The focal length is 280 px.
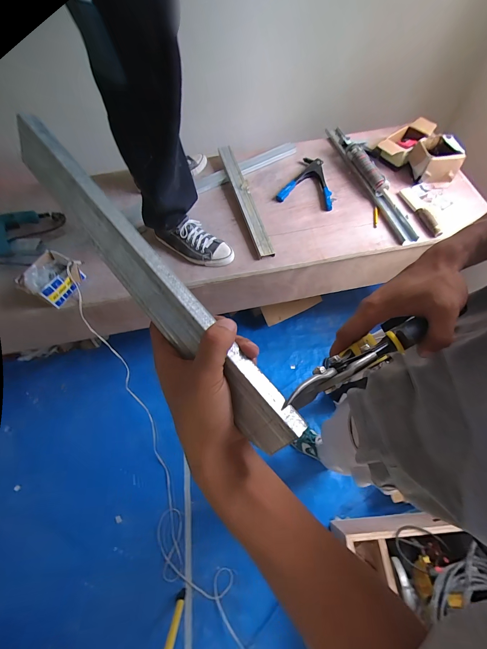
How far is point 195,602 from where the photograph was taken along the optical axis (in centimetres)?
107.4

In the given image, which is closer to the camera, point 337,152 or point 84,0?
point 84,0

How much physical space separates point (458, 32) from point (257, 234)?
965mm

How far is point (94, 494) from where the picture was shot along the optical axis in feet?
4.215

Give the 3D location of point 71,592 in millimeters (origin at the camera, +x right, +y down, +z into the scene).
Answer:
(-703, 1095, 1142)

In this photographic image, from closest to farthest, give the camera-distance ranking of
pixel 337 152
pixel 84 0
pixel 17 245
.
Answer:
pixel 84 0 → pixel 17 245 → pixel 337 152

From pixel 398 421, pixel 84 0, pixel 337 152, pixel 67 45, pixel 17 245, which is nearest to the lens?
pixel 398 421

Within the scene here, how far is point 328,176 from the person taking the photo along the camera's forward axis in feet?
3.425

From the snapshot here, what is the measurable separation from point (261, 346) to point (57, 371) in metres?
1.129

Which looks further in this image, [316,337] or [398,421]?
[316,337]

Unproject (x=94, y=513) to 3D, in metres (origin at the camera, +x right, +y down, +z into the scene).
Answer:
(-0.668, 0.847, 1.253)

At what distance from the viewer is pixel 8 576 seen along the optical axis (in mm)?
1154

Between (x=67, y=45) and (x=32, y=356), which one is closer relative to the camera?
(x=67, y=45)

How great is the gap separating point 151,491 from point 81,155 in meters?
1.460

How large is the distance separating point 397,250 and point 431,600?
3.364 feet

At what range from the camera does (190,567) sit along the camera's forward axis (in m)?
1.129

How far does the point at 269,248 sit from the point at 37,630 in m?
1.685

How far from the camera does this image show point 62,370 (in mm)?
1541

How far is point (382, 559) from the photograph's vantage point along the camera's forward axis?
0.884 m

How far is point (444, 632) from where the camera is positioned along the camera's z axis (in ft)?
0.592

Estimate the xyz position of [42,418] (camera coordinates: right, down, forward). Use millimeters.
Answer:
(-1036, 483, 1443)

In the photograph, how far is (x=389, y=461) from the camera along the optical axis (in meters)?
0.376

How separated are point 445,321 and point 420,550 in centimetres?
106.4
